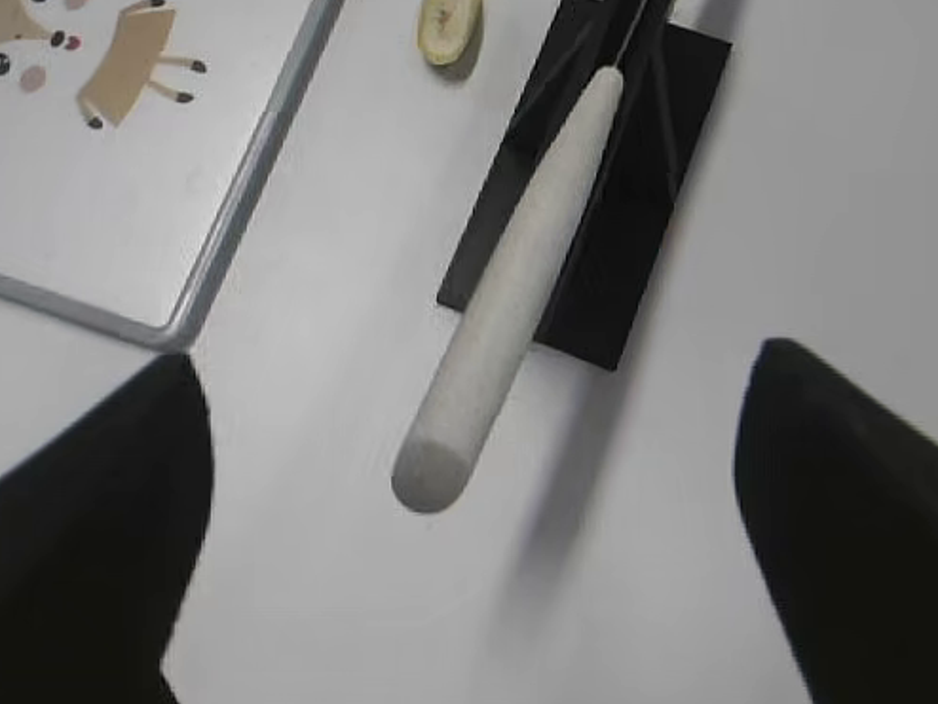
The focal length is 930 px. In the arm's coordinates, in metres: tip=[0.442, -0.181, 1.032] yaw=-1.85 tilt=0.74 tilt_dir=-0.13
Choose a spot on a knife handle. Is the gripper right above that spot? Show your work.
Knife handle: pixel (473, 378)
Going straight down, the gripper lands at: (554, 486)
Offset right in the image ~ -0.013 m
Offset up in the image ~ 0.021 m
Image right, in the arm's axes = (cos(yaw), sin(yaw)) = (cos(-1.85), sin(-1.85)) = (-0.276, -0.961)
Image up, in the arm's axes = (-sin(yaw), cos(yaw)) = (0.961, -0.276)
Move = offset right * image right + offset up * image up = -0.013 * (-0.276, -0.961) + 0.021 * (0.961, -0.276) = (0.024, 0.007) m
Goal = tip + move = (0.442, -0.181) + (0.024, 0.007) = (0.466, -0.174) m
Length of the move = sqrt(0.024**2 + 0.007**2) = 0.025 m
Lined up (within 0.02 m)? 0.025 >= 0.02, so no
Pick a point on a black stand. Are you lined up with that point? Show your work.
Black stand: pixel (638, 205)
Going straight down, the gripper lands at: (554, 486)
Offset right in the image ~ 0.040 m
Offset up in the image ~ 0.114 m
Image right, in the arm's axes = (cos(yaw), sin(yaw)) = (cos(-1.85), sin(-1.85)) = (-0.276, -0.961)
Image up, in the arm's axes = (-sin(yaw), cos(yaw)) = (0.961, -0.276)
Move = offset right * image right + offset up * image up = 0.040 * (-0.276, -0.961) + 0.114 * (0.961, -0.276) = (0.099, -0.070) m
Goal = tip + move = (0.442, -0.181) + (0.099, -0.070) = (0.541, -0.251) m
Length of the move = sqrt(0.099**2 + (-0.070)**2) = 0.121 m
Lined up (within 0.02 m)? 0.121 >= 0.02, so no
